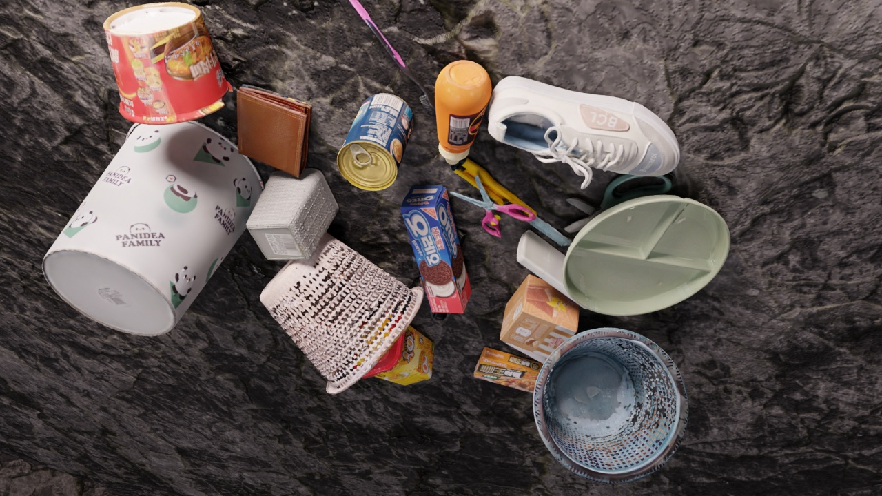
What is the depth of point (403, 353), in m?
1.113
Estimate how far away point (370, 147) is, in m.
0.766
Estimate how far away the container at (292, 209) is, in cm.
94.0
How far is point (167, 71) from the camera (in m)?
0.718
